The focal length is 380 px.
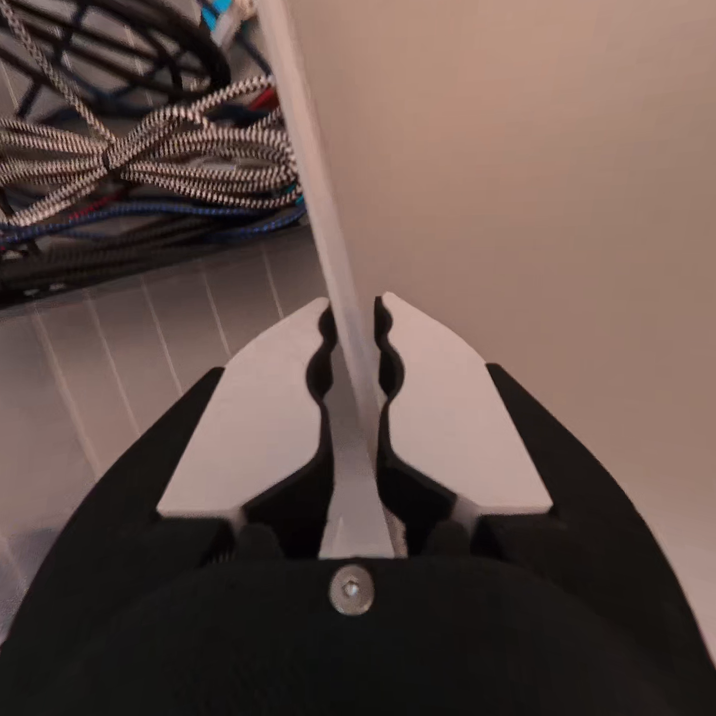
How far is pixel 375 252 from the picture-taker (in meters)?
0.181

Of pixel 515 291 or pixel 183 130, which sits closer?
pixel 183 130

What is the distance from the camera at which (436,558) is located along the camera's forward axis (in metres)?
0.056

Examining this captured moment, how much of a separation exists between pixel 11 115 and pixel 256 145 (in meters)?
0.144

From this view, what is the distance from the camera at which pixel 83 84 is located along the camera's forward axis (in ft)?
0.559

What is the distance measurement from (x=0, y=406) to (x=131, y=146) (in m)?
0.189

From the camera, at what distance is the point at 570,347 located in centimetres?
18.3

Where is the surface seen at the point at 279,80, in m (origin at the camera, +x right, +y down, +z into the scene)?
(-0.021, -0.074, 0.096)

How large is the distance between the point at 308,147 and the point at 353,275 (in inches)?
3.35

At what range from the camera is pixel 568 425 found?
19.5 centimetres

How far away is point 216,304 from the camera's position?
0.200 m

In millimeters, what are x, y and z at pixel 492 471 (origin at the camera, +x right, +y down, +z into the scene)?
(25, 20, 72)

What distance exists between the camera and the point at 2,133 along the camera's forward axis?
0.161 meters

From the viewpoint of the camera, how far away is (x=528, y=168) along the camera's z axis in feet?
0.536

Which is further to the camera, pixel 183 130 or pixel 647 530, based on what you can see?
pixel 183 130

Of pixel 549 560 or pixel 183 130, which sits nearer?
pixel 549 560

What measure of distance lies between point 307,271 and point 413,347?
0.104m

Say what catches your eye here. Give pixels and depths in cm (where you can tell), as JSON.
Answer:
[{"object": "smooth grey-beige table", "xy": [568, 115], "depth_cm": 15.5}, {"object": "clear bin", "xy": [297, 144]}]
